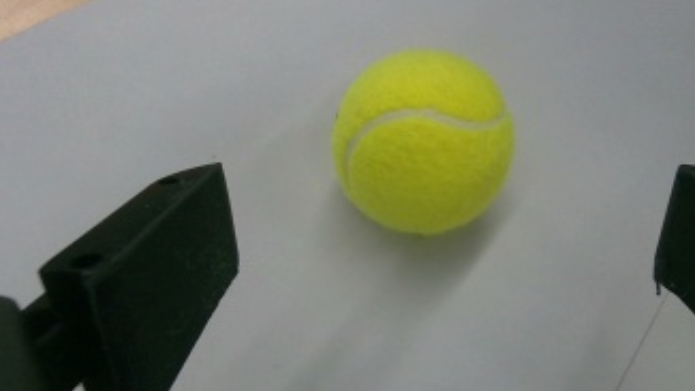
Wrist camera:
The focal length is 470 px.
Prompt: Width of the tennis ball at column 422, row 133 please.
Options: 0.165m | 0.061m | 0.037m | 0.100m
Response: 0.061m

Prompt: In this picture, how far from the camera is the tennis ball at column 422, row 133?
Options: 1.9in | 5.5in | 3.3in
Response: 5.5in

